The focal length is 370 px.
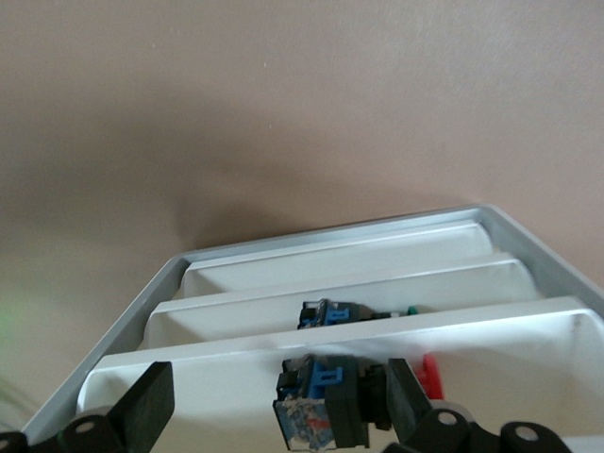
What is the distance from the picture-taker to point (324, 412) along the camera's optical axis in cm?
16.4

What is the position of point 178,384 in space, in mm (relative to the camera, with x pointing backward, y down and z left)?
(-194, 82, 67)

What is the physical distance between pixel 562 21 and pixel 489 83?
0.056 m

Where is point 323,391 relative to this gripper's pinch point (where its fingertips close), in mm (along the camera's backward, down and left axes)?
(-6, 13, -19)

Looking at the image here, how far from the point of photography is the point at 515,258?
22.6 cm

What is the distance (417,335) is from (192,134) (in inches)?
9.20

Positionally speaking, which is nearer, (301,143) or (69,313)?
(301,143)

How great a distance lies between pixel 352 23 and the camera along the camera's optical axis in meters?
0.258

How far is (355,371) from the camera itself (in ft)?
0.566

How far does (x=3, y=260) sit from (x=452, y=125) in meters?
0.443

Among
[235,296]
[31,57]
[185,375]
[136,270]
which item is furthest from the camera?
[136,270]

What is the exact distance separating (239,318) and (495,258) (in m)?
0.175

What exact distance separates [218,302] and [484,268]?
0.178 metres

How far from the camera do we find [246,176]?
0.312 metres

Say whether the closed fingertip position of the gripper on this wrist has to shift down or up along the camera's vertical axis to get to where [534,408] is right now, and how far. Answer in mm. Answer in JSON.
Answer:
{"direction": "down", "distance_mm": 27}

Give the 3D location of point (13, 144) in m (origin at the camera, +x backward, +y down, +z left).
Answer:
(-0.317, -0.075, 0.254)

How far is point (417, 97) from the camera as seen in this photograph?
0.275 metres

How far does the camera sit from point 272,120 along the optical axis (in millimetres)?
291

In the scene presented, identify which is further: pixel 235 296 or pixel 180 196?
pixel 180 196

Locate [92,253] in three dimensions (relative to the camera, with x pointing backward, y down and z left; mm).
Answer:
(-357, 22, 209)

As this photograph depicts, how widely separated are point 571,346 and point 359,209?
18.3 centimetres

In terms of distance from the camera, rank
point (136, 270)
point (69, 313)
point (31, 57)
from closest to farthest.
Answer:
point (31, 57)
point (136, 270)
point (69, 313)

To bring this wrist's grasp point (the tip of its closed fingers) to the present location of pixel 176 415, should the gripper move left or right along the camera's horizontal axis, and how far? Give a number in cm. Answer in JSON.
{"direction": "left", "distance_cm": 6.2}

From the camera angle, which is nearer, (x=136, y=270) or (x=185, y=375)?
(x=185, y=375)

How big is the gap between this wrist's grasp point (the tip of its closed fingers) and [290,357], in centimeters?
1.9

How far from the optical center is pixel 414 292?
24.0cm

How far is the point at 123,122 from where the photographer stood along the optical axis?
30.1 centimetres
